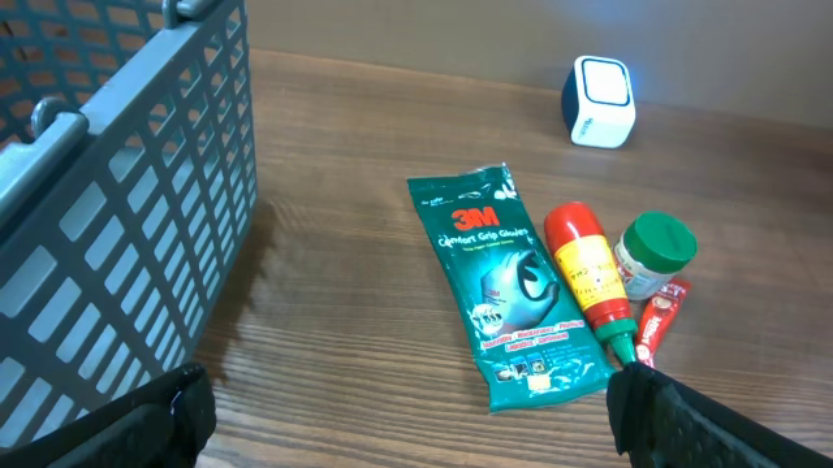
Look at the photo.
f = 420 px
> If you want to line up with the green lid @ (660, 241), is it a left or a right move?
right
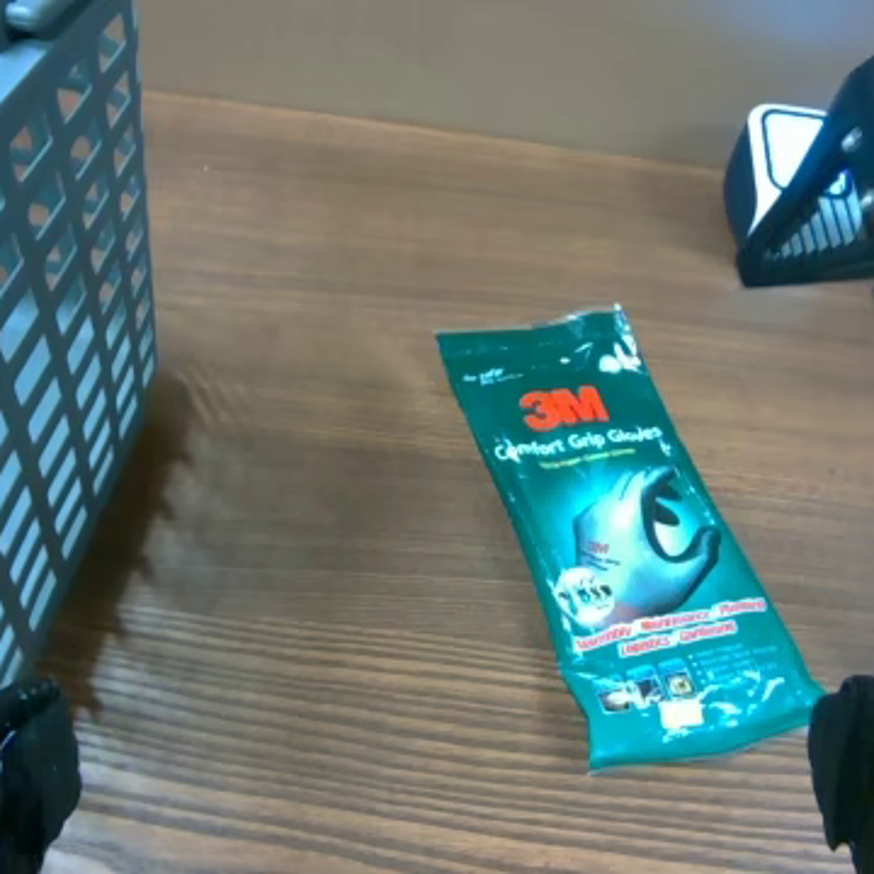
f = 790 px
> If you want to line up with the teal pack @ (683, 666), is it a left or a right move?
right
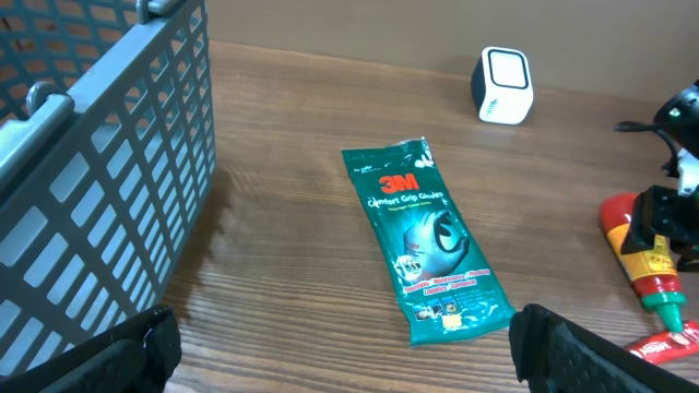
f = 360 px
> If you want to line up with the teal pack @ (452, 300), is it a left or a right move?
right
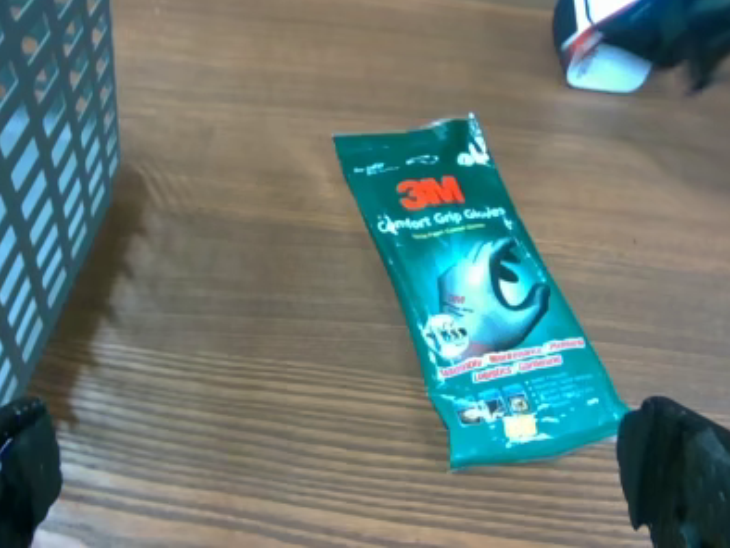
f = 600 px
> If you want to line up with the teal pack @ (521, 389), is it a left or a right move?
right
